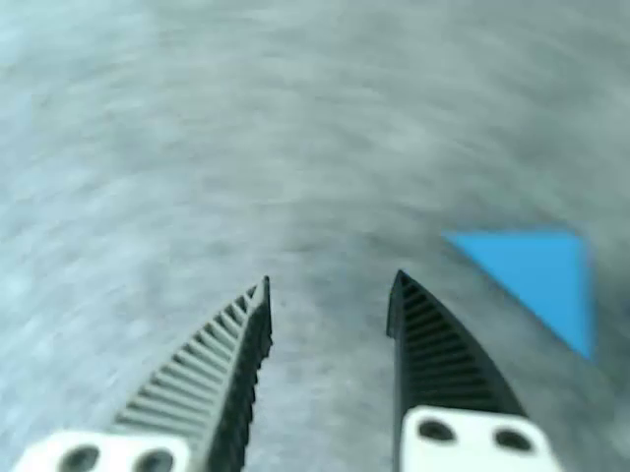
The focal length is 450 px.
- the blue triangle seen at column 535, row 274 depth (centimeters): 11.9
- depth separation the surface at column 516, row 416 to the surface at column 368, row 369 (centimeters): 5.4
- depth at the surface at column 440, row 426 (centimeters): 7.3
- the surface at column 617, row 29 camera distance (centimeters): 11.6
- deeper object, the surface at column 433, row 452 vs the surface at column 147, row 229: surface at column 147, row 229
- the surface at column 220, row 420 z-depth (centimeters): 7.9
